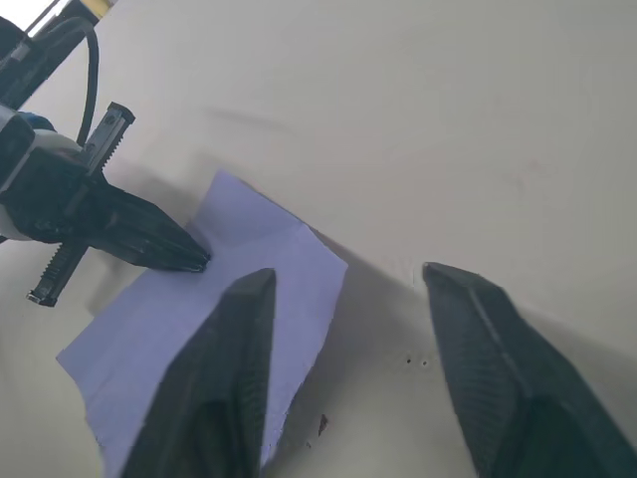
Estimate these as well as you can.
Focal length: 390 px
Measure the spot at pixel x=410, y=259 to the spot at pixel x=94, y=337, straight line. [inches] Digits only.
Answer:
6.9
Between the spot at pixel x=367, y=282 and the spot at pixel x=94, y=337, what's closest to the camera?
Answer:
spot at pixel x=367, y=282
Which one is more distant from the lens: the spot at pixel x=458, y=319 or the spot at pixel x=323, y=208?
Answer:
spot at pixel x=323, y=208
please estimate depth for the spot at pixel x=49, y=389
[inches] Digits only.
Answer:
8.0
closer to camera: the spot at pixel x=572, y=324 or the spot at pixel x=410, y=259?
Answer:
spot at pixel x=572, y=324
